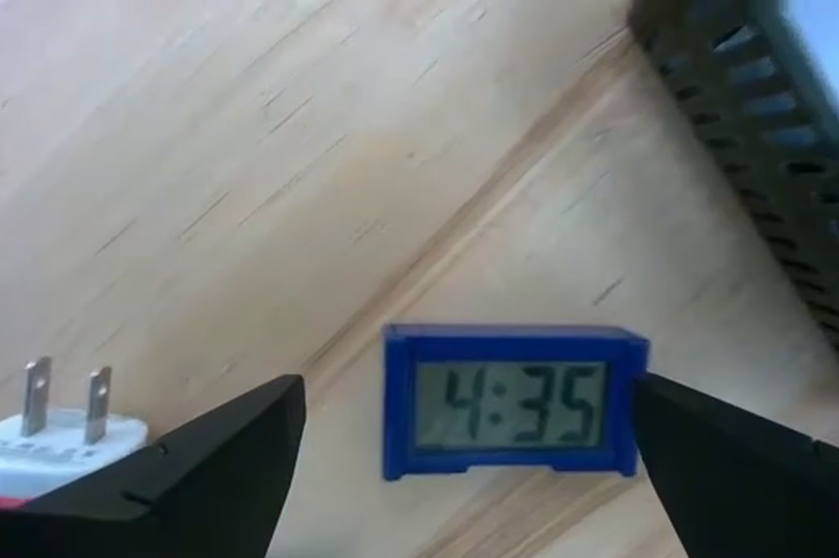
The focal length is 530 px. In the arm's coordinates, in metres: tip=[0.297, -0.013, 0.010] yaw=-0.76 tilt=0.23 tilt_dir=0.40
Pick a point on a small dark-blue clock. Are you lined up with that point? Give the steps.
Small dark-blue clock: at (514, 402)
Going straight down, the gripper lands at: (461, 374)
Gap right in the image ≈ 0.013 m
Gap up in the image ≈ -0.007 m
Image right, in the arm's axes = (cos(yaw), sin(yaw)) = (cos(-0.76), sin(-0.76)) = (0.725, -0.689)
Image up, in the arm's axes = (-sin(yaw), cos(yaw)) = (0.689, 0.725)
Move = gap right × image right + gap up × image up = 0.013 × (0.725, -0.689) + (-0.007) × (0.689, 0.725) = (0.005, -0.014) m
New position = tip + move = (0.297, -0.013) + (0.005, -0.014) = (0.302, -0.027) m
Distance to move = √(0.005² + (-0.014)²) = 0.015 m
Lined up (within 0.02 m)? 0.015 < 0.02, so yes
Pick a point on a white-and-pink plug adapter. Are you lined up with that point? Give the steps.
White-and-pink plug adapter: at (50, 443)
Going straight down, the gripper lands at: (461, 374)
Gap right in the image ≈ -0.088 m
Gap up in the image ≈ -0.010 m
Image right, in the arm's axes = (cos(yaw), sin(yaw)) = (cos(-0.76), sin(-0.76)) = (0.725, -0.689)
Image up, in the arm's axes = (-sin(yaw), cos(yaw)) = (0.689, 0.725)
Move = gap right × image right + gap up × image up = -0.088 × (0.725, -0.689) + (-0.010) × (0.689, 0.725) = (-0.071, 0.053) m
New position = tip + move = (0.297, -0.013) + (-0.071, 0.053) = (0.226, 0.040) m
Distance to move = √((-0.071)² + 0.053²) = 0.089 m
Lined up (within 0.02 m)? 0.089 ≥ 0.02, so no
